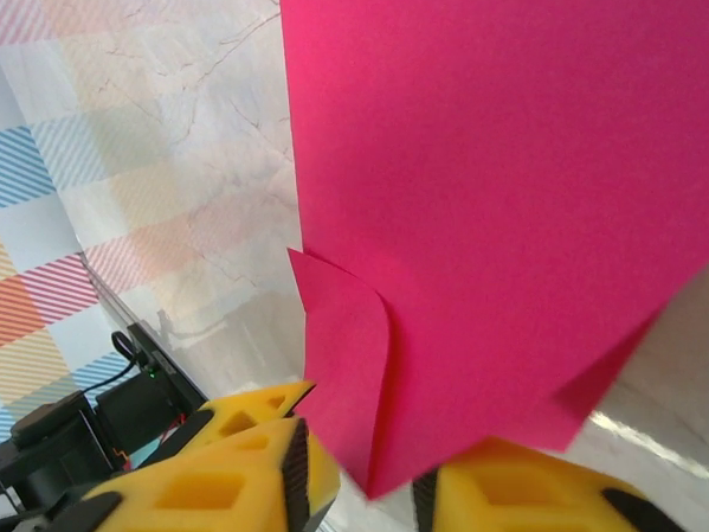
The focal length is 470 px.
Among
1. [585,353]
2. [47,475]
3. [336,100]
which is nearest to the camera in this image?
[585,353]

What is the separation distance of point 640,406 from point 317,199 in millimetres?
89

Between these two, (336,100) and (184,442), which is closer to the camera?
(336,100)

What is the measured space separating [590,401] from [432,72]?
6.8 centimetres

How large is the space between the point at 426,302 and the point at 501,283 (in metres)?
0.021

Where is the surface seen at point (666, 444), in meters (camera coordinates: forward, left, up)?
(0.084, -0.057, -0.032)

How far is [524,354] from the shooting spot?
0.277 ft

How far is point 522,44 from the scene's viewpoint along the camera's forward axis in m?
0.069

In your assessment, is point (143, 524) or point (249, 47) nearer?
point (143, 524)

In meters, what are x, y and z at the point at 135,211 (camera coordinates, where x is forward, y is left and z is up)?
(0.305, 0.145, 0.036)

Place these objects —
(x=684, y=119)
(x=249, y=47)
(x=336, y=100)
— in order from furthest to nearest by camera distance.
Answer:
1. (x=249, y=47)
2. (x=336, y=100)
3. (x=684, y=119)

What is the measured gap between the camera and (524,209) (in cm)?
7.8

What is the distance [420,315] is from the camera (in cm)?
10.5

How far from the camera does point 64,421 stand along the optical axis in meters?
0.371

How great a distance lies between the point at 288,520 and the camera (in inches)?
3.42

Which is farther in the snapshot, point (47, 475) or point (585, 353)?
point (47, 475)

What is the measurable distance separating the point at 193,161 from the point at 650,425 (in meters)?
0.180

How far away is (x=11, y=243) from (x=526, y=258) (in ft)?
2.225

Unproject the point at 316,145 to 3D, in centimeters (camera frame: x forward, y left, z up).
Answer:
(12.0, 1.0, 3.1)

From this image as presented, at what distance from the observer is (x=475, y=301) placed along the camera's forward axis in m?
0.092

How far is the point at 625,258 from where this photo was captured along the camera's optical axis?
0.222ft

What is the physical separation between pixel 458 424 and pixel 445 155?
49 mm

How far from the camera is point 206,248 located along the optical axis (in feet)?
0.749
